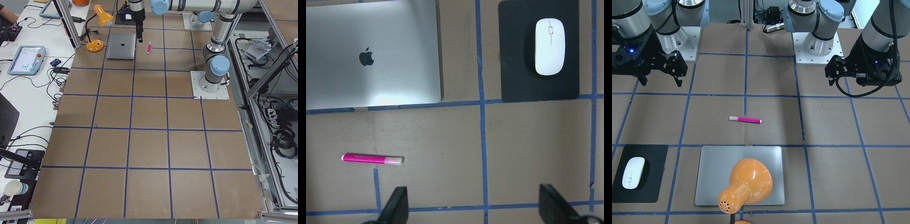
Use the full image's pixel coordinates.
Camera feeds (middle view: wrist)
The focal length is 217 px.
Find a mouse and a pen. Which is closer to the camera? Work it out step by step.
Mouse: at (550, 47), depth ~ 42.9 cm
Pen: at (372, 159), depth ~ 48.2 cm
Comparison: 42.9 < 48.2
Closer to the camera: mouse
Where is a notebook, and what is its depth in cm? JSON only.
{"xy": [371, 52], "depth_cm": 45.5}
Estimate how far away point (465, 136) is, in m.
0.48
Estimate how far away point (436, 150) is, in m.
0.48
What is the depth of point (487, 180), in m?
0.49
